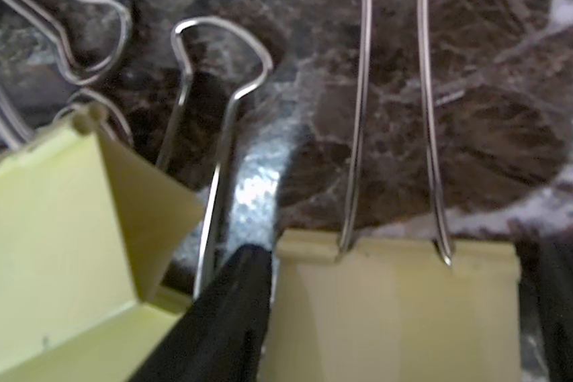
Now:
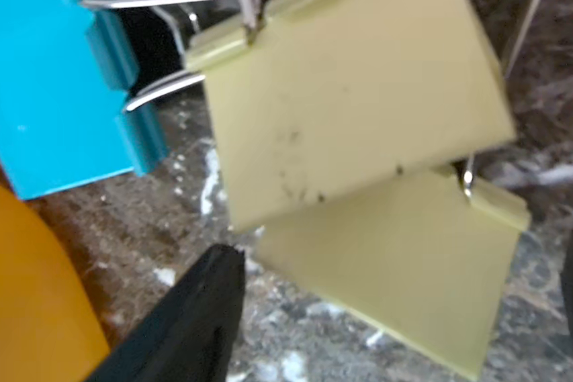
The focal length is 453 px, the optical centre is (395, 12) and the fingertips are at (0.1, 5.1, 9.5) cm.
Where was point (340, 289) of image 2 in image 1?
out of view
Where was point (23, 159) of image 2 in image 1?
out of view
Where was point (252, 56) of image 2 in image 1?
out of view
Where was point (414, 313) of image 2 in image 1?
out of view
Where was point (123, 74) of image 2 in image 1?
out of view
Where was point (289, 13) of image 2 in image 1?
out of view
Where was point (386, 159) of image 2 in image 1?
[34, 333]
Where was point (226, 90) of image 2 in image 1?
out of view
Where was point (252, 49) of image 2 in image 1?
out of view
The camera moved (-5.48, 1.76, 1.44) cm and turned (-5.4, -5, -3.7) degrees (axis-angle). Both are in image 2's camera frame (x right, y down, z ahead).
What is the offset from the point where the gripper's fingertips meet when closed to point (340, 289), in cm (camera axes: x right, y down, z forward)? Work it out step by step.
Match in image 1: out of view, so can't triangulate
Estimated depth ≈ 8.9 cm
Right of the camera ≈ -1.1 cm
Down from the camera ≈ 5.0 cm
From the fingertips = (right, down, depth) - fingertips = (-1.1, 5.0, 8.9) - (0.1, 5.1, 9.5) = (-1.2, -0.1, -0.6) cm
Is that point where the fingertips would close? yes
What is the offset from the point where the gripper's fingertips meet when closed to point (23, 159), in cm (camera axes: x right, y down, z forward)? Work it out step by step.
Match in image 1: out of view, so can't triangulate
Estimated depth ≈ 10.0 cm
Right of the camera ≈ -8.2 cm
Down from the camera ≈ 3.0 cm
From the fingertips = (right, down, depth) - fingertips = (-8.2, 3.0, 10.0) - (0.1, 5.1, 9.5) = (-8.3, -2.1, 0.5) cm
Is that point where the fingertips would close? no
